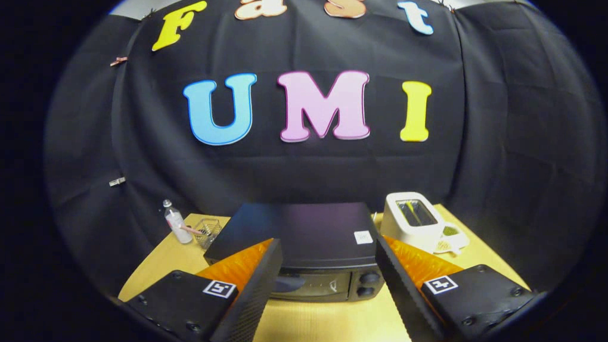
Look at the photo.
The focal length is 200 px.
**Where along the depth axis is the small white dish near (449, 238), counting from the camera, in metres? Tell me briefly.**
The small white dish near (449, 238) has a depth from the camera of 0.44 metres.

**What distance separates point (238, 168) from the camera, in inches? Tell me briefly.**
Along the camera's viewing axis, point (238, 168) is 33 inches out.

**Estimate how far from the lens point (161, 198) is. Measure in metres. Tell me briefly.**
Point (161, 198) appears at a camera distance of 0.81 metres.

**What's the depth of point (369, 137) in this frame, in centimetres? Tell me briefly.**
The camera sees point (369, 137) at a depth of 78 centimetres.

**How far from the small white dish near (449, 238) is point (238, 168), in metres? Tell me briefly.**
The real-world distance between point (238, 168) and the small white dish near (449, 238) is approximately 0.87 metres.

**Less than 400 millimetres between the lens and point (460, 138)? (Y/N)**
N

